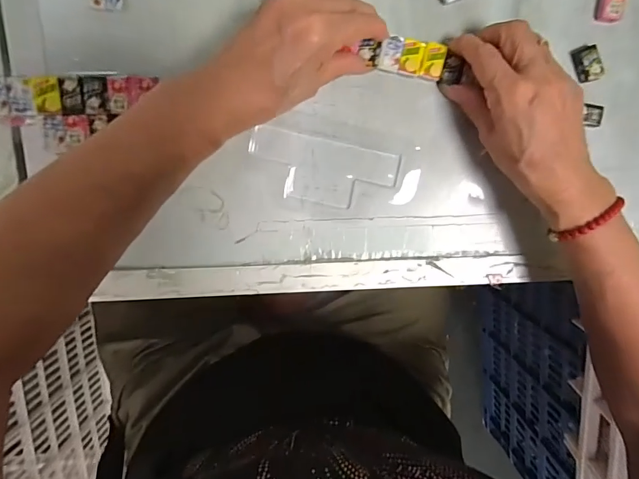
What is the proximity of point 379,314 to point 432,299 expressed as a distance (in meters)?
0.07

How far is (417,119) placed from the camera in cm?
31.2

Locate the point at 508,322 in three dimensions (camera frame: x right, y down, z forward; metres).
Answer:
(0.446, 0.196, 0.924)

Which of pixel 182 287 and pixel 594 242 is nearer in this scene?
pixel 594 242

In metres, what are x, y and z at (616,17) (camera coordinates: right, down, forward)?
(0.231, -0.173, 0.293)

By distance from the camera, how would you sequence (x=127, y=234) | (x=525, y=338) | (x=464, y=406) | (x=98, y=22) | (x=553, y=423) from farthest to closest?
1. (x=464, y=406)
2. (x=525, y=338)
3. (x=553, y=423)
4. (x=98, y=22)
5. (x=127, y=234)

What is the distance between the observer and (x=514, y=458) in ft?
3.09

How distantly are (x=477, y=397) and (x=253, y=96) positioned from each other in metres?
1.04

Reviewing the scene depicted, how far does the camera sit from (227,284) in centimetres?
34.1

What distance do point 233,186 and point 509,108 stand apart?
210mm

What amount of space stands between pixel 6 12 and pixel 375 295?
1.327 feet

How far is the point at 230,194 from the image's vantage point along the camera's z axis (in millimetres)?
329

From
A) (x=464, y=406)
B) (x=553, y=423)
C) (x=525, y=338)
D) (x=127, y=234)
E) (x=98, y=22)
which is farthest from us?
(x=464, y=406)

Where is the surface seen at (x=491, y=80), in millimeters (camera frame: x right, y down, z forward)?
(116, -107, 261)

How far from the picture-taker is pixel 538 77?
0.25 meters

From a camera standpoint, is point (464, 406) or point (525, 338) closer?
point (525, 338)

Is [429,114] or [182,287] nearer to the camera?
[429,114]

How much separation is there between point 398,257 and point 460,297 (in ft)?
2.68

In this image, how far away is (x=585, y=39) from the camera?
304 mm

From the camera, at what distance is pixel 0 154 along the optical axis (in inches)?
12.89

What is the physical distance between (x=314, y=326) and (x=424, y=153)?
233 millimetres

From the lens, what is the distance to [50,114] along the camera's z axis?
30.0cm

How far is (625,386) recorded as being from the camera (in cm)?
26.9
